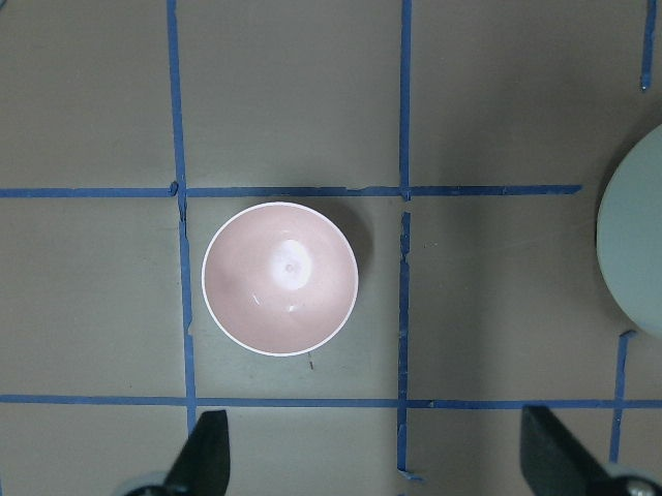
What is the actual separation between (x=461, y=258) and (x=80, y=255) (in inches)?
16.47

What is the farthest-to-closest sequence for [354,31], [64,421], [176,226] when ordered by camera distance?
1. [64,421]
2. [176,226]
3. [354,31]

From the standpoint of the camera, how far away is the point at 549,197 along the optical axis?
50.5cm

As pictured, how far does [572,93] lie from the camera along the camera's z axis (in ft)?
1.606

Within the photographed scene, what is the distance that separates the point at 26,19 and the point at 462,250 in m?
0.519

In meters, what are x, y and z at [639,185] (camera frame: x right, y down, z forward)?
(0.290, -0.061, 0.454)

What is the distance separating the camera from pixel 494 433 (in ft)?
1.779

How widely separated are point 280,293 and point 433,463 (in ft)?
0.864

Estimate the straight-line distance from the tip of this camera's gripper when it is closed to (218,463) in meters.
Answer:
0.051

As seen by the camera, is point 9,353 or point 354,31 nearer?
point 354,31

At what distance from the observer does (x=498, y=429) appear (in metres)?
0.541

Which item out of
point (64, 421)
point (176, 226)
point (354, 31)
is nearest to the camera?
point (354, 31)

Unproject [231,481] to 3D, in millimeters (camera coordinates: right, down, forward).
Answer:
(-120, 270, 560)

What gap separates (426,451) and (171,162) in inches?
16.89

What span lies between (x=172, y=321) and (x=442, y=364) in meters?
0.305

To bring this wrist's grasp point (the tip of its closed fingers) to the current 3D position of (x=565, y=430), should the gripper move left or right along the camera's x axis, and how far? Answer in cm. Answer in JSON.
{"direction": "right", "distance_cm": 5.0}

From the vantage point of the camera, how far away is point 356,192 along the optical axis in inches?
20.13

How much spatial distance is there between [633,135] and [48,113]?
614 millimetres

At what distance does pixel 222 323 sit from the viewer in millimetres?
467

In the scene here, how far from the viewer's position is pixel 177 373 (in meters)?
0.545

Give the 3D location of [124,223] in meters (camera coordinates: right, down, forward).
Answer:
(-0.228, -0.029, 0.523)

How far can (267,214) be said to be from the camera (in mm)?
475

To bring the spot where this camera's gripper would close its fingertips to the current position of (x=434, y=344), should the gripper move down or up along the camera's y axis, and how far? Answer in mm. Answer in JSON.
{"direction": "down", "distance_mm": 47}

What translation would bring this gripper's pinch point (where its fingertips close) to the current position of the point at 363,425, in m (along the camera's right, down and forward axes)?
(0.021, 0.142, 0.386)

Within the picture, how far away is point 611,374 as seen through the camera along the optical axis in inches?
20.80

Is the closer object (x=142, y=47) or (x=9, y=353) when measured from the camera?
(x=142, y=47)

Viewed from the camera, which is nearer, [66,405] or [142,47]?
[142,47]
